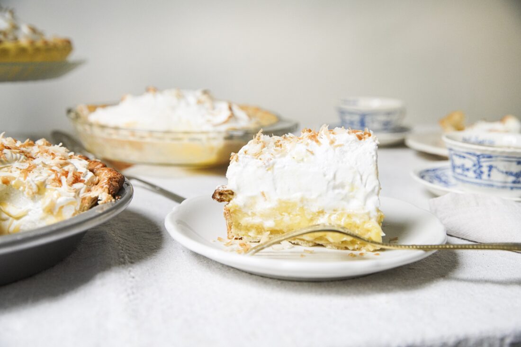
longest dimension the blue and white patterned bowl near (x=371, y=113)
82 millimetres
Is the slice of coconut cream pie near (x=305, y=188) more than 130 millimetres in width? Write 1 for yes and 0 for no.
0
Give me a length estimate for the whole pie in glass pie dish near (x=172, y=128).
220 millimetres
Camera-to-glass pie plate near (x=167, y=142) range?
705 millimetres
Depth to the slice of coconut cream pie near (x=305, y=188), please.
522 millimetres
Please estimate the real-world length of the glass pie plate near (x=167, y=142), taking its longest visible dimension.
209 millimetres
